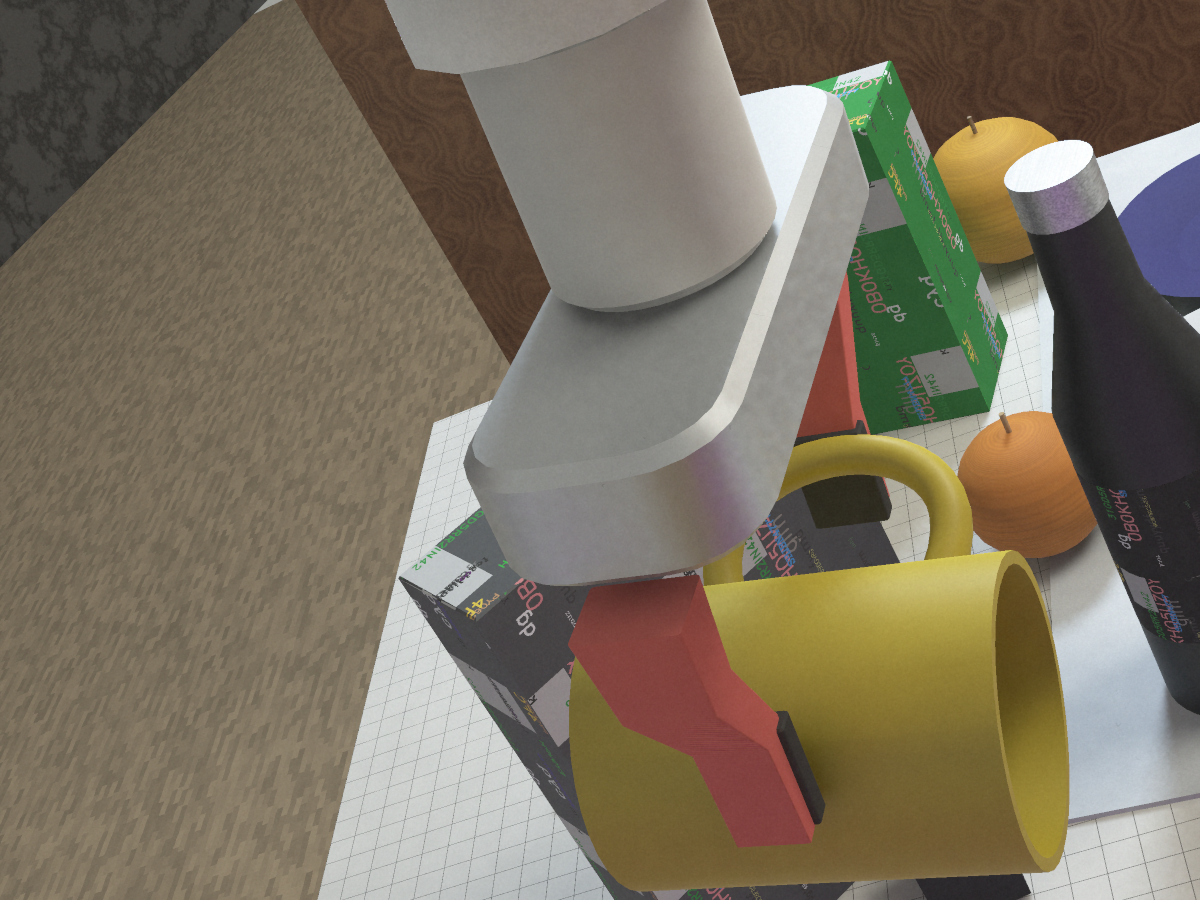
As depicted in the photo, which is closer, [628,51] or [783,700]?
[628,51]

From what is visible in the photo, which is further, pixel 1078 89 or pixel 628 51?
pixel 1078 89

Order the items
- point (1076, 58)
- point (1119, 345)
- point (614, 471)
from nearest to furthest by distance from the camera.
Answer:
point (614, 471) < point (1119, 345) < point (1076, 58)

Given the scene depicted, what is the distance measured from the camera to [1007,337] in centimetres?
99.4

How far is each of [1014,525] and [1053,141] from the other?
299mm

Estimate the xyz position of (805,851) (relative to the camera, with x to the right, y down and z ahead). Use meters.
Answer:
(0.045, 0.087, 0.411)

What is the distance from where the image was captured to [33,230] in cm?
470.7

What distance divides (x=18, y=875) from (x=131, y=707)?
290mm

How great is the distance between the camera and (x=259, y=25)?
5.365 m

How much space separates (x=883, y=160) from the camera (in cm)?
88.1

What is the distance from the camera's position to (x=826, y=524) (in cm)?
48.0

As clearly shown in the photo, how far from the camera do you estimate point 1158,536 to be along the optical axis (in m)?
0.667

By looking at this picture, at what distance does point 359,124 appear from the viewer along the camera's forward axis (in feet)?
13.745

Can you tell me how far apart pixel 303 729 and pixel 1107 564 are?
5.408ft

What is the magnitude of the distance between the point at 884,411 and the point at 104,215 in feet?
12.662

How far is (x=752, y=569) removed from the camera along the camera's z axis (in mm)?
676

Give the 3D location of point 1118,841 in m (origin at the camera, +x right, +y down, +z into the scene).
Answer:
(0.190, 0.144, 0.693)
